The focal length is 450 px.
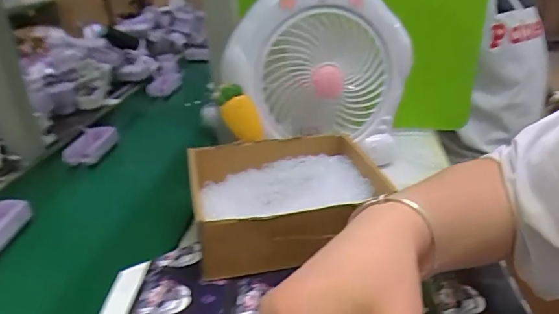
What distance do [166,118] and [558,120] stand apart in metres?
0.76

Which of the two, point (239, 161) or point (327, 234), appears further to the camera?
point (239, 161)

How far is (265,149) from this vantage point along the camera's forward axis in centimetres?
58.2

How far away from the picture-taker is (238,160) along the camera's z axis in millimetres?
579

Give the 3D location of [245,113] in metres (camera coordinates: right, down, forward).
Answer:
(-0.043, -0.056, 0.574)

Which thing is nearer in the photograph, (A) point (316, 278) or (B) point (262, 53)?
(A) point (316, 278)

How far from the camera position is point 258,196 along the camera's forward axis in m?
0.55

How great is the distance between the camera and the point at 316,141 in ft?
1.95

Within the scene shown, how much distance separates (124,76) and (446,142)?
2.413ft

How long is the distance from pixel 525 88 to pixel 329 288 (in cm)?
101.4

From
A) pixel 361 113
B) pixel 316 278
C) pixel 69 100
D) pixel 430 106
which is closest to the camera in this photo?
pixel 316 278

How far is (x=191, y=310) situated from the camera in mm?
418

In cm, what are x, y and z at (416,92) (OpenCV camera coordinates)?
(20.6, -9.7, 68.1)

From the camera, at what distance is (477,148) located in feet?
3.38

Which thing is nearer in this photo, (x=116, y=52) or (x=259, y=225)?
(x=259, y=225)

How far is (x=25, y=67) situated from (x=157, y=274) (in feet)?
2.11

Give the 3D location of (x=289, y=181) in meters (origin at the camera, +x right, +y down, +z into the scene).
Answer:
(0.013, 0.031, 0.568)

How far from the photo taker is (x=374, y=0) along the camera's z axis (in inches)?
23.69

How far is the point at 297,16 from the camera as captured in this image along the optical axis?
58.0 centimetres

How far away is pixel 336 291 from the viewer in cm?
21.5

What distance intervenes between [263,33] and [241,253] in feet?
0.90

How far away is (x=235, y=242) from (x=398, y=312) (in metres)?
0.24

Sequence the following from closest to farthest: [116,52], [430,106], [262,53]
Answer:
[262,53] → [430,106] → [116,52]
